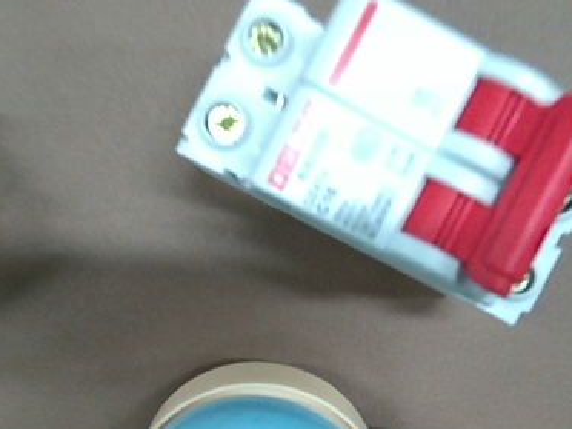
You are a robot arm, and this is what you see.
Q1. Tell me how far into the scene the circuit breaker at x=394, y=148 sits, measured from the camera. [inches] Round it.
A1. Approximately 4 in.

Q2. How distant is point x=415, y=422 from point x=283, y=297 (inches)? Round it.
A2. Approximately 2 in.

